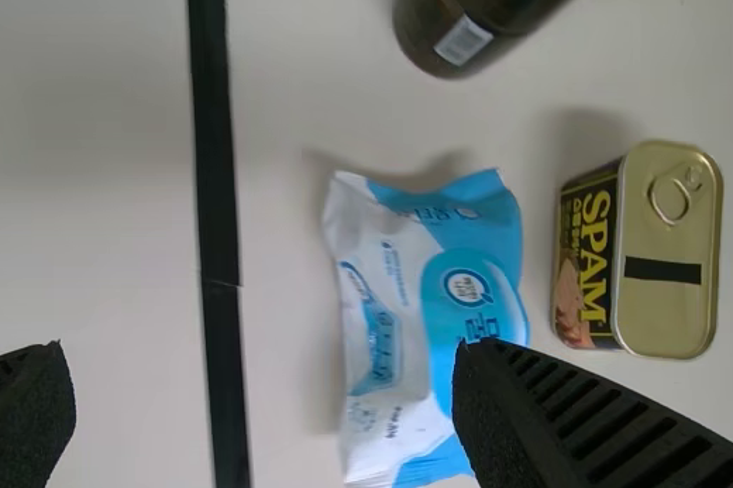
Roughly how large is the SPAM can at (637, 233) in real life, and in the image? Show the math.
Actual size: about 9.8 cm
Endpoints: (631, 352), (643, 143)
Size in the image = sqrt((643 - 631)^2 + (352 - 143)^2) = 209 px
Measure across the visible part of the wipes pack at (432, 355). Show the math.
Actual size: about 13.2 cm
Endpoints: (418, 192), (443, 479)
Size in the image = sqrt((443 - 418)^2 + (479 - 192)^2) = 288 px
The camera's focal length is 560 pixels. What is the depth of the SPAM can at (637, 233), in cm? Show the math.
Distance from the camera = focal length * actual size / size in the image = 560 * 9.8 / 209 = 26.3 cm
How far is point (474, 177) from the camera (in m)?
0.27
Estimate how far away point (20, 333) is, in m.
0.25
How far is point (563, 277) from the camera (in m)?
0.29
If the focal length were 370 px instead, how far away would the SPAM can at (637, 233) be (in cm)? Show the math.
Distance from the camera = focal length * actual size / size in the image = 370 * 9.8 / 209 = 17.3 cm
